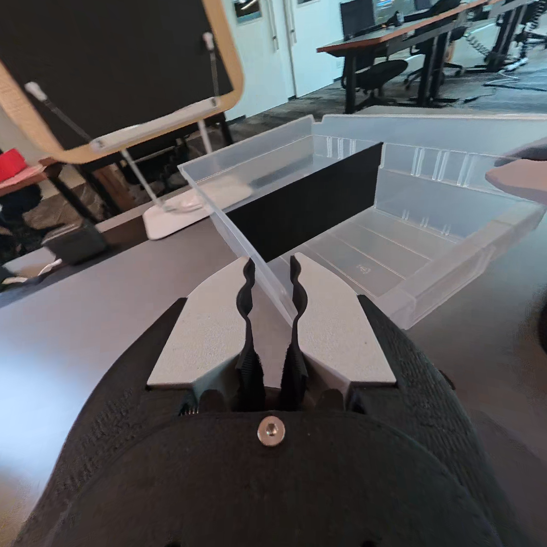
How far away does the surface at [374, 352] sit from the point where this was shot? 7.1 centimetres.
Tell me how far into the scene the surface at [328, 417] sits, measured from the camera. 5.2 centimetres.
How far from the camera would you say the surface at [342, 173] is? 24.8 centimetres.
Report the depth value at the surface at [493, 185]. 17.5 centimetres.
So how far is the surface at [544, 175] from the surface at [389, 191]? 14.0 centimetres.
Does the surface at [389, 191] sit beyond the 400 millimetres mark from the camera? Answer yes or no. No.
